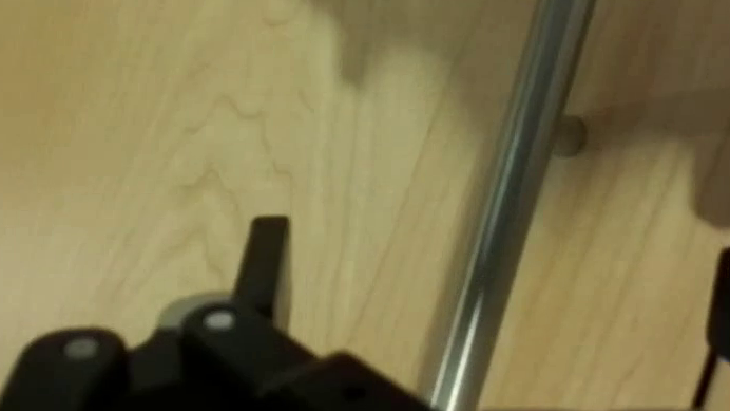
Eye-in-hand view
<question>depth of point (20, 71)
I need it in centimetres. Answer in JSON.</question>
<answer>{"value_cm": 29.8}</answer>
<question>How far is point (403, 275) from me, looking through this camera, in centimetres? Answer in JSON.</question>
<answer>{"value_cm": 21.0}</answer>
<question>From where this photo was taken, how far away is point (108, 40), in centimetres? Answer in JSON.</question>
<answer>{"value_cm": 27.2}</answer>
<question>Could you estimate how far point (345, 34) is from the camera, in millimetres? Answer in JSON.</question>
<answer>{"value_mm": 219}</answer>
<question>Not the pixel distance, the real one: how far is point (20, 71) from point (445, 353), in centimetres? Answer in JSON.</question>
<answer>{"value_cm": 21.5}</answer>
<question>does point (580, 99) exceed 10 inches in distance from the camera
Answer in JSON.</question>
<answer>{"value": false}</answer>
